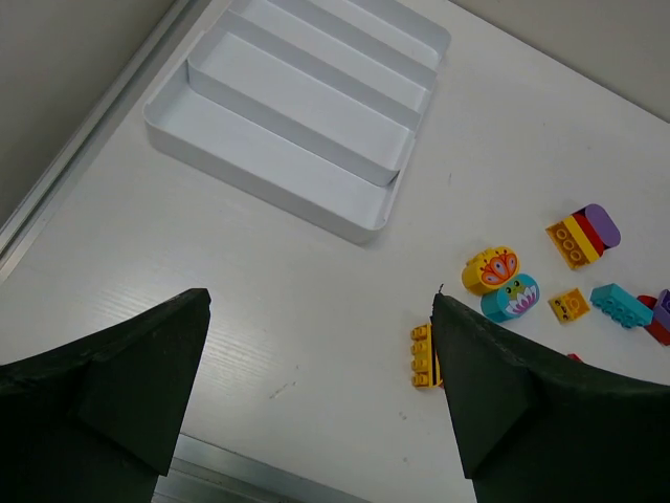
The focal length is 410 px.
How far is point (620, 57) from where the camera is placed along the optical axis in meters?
0.636

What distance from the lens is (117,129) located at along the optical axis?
1.395ft

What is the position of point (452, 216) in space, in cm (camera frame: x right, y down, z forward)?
(14.5, -4.8, 50.7)

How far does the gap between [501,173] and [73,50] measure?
51.7 cm

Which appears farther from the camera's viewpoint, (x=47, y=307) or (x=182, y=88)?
(x=182, y=88)

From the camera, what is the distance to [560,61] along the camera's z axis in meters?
0.672

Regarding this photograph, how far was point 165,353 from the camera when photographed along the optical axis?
0.113m

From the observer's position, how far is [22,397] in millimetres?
62

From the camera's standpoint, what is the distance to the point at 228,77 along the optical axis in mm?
481

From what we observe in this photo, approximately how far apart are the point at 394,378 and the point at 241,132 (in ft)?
1.031

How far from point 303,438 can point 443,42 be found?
21.43 inches

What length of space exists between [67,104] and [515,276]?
0.522 meters

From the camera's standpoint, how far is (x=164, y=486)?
347mm

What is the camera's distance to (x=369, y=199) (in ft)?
1.565

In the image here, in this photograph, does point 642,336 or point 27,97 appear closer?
point 27,97

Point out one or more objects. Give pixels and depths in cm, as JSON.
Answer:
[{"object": "tray", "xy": [314, 197], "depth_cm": 45.9}]

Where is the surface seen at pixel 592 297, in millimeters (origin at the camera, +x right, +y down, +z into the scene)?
(331, 54, 525)

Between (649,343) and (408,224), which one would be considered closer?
(408,224)
